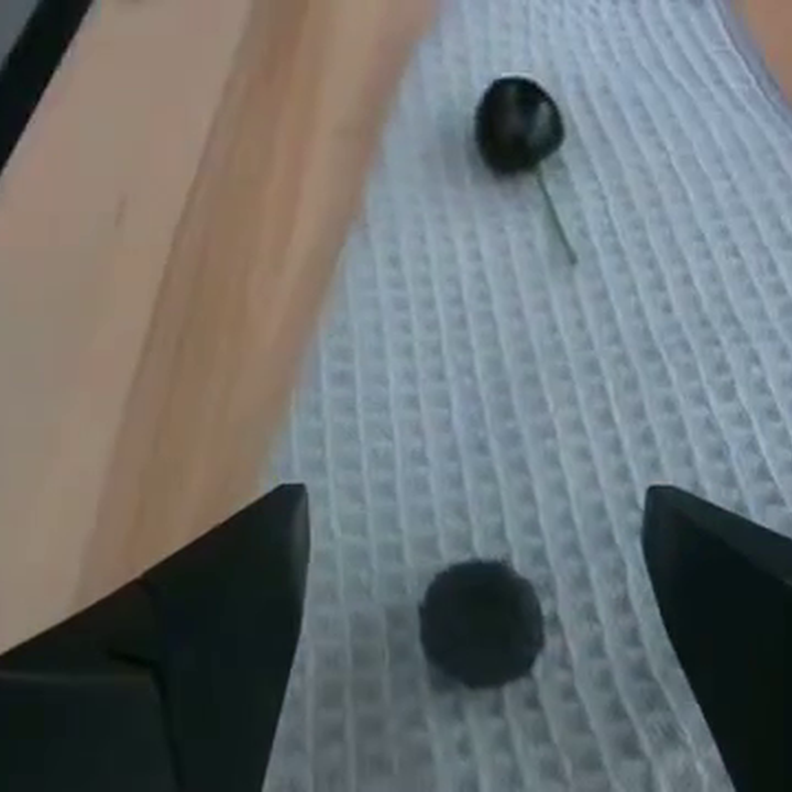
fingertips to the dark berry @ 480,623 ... 0.02 m.
